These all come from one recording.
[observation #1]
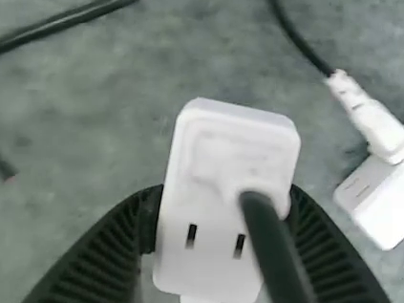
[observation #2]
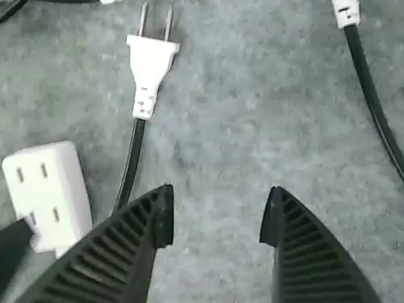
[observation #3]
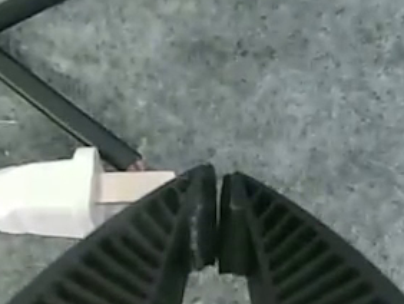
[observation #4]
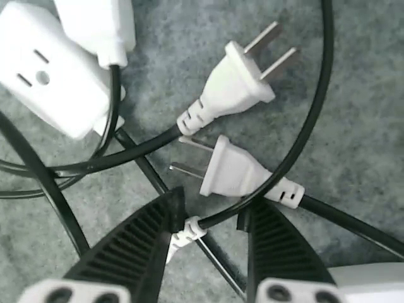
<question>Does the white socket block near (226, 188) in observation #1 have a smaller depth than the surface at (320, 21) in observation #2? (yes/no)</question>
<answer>yes</answer>
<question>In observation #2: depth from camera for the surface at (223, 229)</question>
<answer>19.8 cm</answer>
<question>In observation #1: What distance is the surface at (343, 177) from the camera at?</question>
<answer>17.6 cm</answer>
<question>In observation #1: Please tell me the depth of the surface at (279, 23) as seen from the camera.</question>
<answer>16.0 cm</answer>
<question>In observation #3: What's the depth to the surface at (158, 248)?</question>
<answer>10.7 cm</answer>
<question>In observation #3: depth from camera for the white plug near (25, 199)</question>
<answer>12.7 cm</answer>
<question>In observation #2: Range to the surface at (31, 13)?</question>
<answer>20.0 cm</answer>
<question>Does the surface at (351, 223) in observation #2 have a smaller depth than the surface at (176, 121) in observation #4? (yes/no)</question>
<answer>no</answer>
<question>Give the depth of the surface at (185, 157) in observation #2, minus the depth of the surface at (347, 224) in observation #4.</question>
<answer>8.9 cm</answer>
